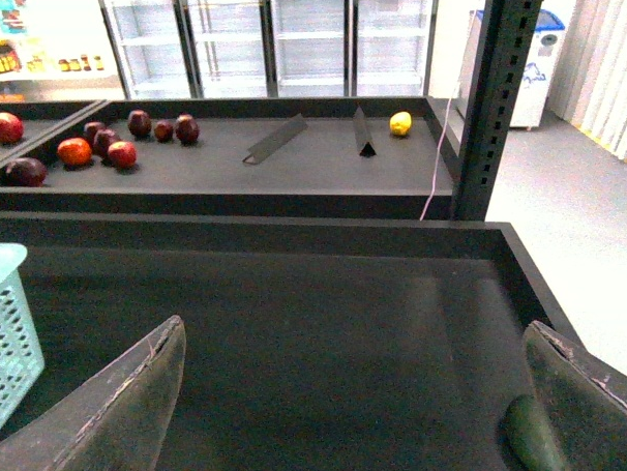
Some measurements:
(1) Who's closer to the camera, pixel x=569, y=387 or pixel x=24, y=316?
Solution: Pixel x=569, y=387
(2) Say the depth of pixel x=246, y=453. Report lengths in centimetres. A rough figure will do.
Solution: 48 centimeters
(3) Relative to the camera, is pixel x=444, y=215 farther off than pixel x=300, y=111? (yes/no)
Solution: No
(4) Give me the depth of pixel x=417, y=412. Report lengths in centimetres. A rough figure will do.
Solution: 51 centimeters
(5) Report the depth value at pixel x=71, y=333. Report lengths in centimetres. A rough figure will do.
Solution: 64 centimeters
